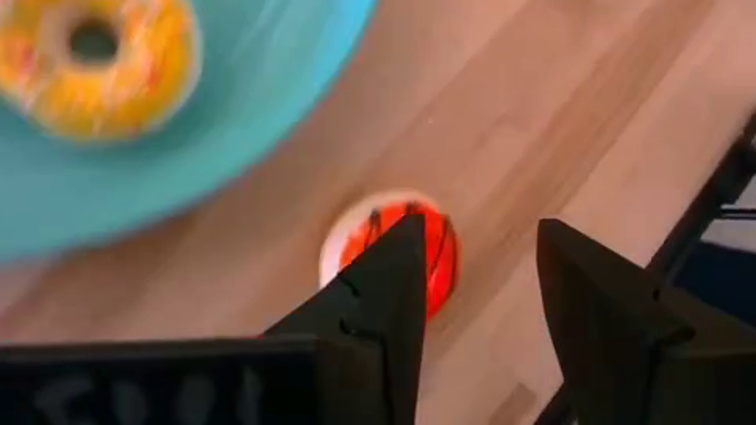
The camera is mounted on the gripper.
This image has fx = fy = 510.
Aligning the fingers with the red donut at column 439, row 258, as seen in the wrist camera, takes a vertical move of 3.7 cm down.
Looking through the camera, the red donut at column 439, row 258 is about 17.0 cm away.
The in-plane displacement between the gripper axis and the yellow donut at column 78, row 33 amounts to 9.9 cm left and 4.0 cm up.
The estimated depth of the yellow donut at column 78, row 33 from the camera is 12.2 cm.
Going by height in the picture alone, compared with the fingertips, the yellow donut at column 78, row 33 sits higher.
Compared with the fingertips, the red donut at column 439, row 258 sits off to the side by 1.2 cm left.
